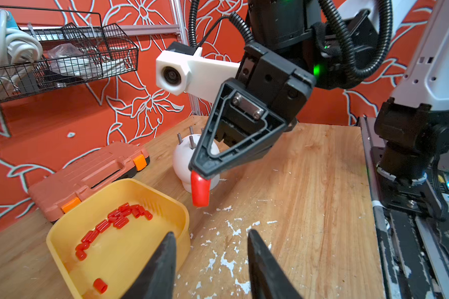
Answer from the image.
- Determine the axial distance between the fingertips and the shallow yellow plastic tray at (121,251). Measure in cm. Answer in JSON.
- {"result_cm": 13.4}
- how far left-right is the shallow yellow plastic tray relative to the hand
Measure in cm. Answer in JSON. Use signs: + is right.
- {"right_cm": -16.4}
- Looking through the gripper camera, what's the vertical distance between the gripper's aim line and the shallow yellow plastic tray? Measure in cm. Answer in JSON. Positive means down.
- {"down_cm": 22.3}
